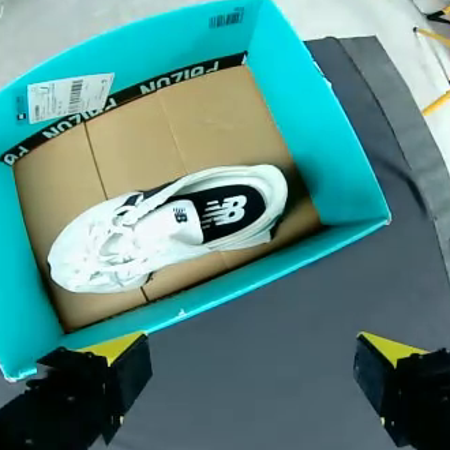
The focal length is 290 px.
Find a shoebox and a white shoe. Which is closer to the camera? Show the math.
Shoebox: pixel (216, 85), depth: about 37.2 cm
White shoe: pixel (225, 207), depth: about 31.9 cm
Depths: 31.9 < 37.2
Closer to the camera: white shoe
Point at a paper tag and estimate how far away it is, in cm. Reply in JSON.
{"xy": [59, 98], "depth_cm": 25.6}
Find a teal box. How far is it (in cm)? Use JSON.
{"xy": [149, 53], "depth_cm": 27.0}
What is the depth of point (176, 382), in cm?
34.5
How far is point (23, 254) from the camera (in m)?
0.289
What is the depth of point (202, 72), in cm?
36.1
